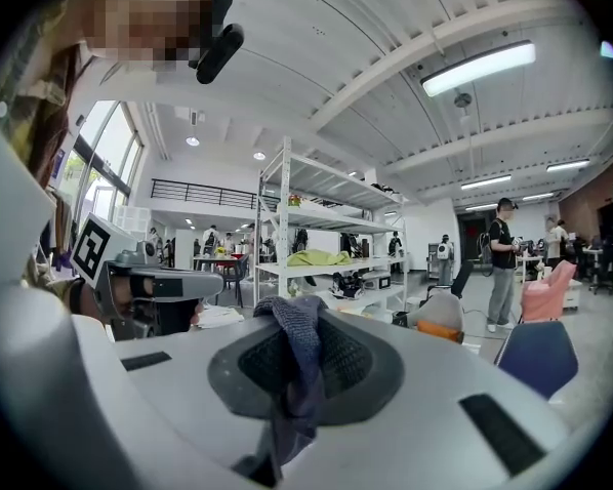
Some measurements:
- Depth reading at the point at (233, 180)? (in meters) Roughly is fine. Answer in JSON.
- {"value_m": 7.0}
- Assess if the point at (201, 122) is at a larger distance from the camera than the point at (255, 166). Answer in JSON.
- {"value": false}
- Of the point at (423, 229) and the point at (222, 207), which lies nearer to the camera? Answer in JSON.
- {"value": "point at (423, 229)"}
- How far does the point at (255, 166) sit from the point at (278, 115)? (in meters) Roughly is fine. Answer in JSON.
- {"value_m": 6.9}
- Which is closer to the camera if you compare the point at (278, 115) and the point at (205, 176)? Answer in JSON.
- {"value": "point at (278, 115)"}
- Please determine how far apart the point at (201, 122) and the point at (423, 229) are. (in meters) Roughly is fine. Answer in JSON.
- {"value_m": 9.1}
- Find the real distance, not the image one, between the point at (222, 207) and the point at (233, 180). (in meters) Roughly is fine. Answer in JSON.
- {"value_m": 1.4}
